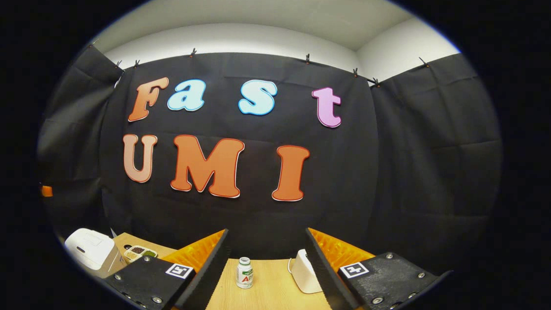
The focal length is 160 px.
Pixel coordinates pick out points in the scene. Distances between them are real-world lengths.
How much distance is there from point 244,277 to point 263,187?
461 mm

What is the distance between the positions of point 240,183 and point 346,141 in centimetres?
63.1

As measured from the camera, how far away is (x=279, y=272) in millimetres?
522

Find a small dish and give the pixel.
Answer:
(137, 251)

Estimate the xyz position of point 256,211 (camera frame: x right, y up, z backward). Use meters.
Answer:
(-0.088, -0.305, -0.709)

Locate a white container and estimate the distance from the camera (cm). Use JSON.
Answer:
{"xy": [301, 275], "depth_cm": 41.1}

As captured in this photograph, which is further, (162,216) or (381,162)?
(381,162)

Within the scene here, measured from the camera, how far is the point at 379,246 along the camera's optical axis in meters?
0.616

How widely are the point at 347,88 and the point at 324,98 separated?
0.251 m

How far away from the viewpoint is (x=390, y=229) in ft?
2.031

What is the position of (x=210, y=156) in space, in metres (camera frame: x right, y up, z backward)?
(-0.305, -0.008, -0.698)

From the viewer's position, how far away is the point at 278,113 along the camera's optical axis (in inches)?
30.59

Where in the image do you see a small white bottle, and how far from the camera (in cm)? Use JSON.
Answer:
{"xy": [245, 272], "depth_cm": 37.8}

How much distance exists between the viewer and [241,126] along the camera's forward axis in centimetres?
73.9

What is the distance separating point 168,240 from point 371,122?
1.544 metres

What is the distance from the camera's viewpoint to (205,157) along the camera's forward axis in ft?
2.284

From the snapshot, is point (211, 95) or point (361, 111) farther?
point (361, 111)

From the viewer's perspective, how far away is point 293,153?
75.9cm

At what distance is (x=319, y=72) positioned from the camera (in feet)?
2.844

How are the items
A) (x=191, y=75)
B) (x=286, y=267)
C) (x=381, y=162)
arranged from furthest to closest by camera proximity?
(x=381, y=162), (x=191, y=75), (x=286, y=267)

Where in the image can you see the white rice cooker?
(88, 249)
